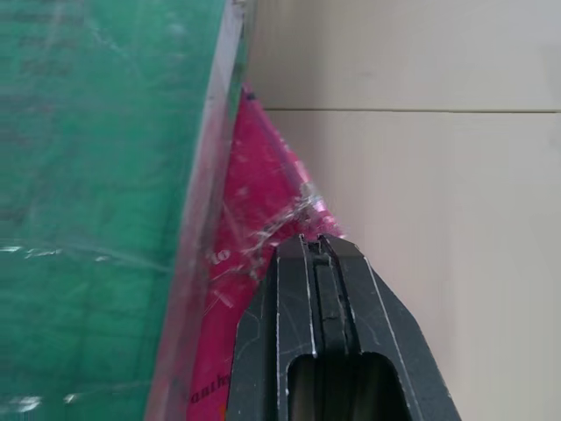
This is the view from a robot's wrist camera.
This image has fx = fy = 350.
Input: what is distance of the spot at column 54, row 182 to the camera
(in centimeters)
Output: Approx. 8.1 cm
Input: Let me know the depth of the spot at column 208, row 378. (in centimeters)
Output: Approx. 9.0 cm
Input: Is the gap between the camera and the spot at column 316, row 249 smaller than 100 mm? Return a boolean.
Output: True
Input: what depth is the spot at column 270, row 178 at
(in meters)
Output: Approx. 0.108 m
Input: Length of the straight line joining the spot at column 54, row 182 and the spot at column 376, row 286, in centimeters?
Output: Approx. 7.7 cm
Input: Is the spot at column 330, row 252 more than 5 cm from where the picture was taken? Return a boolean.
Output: True
